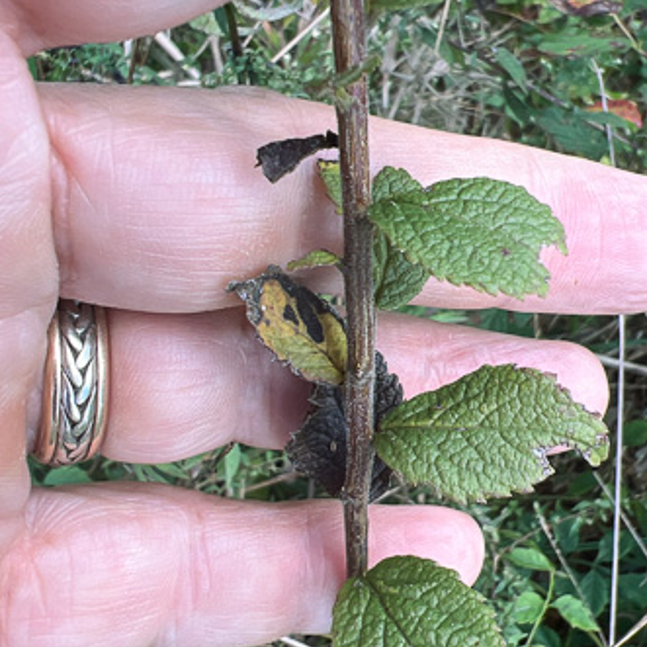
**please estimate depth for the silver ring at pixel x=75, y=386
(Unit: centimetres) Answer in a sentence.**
The camera is separated from the silver ring at pixel x=75, y=386 by 21.4 centimetres.

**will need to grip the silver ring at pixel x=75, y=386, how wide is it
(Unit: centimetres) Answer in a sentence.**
Edge to edge, the silver ring at pixel x=75, y=386 spans 0.9 centimetres.

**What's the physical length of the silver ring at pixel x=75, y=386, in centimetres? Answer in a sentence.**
Lengthwise, the silver ring at pixel x=75, y=386 comes in at around 2.3 centimetres.

